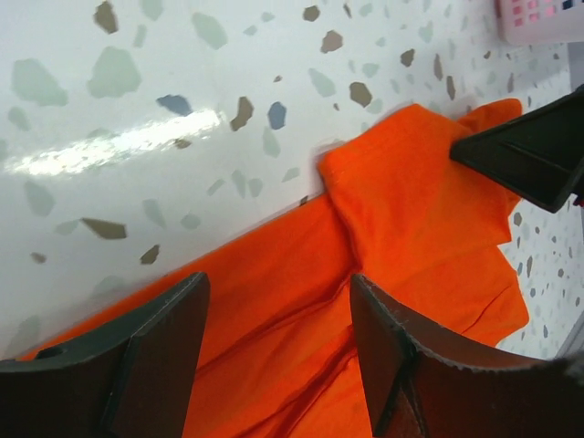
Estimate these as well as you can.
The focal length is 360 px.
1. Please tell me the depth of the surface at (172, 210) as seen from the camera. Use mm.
168 mm
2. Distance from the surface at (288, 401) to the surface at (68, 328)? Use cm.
13 cm
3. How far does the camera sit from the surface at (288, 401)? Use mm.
209 mm
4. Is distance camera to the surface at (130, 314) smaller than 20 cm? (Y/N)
Y
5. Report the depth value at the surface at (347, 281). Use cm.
21 cm
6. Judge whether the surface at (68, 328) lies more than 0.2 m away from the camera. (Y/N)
N
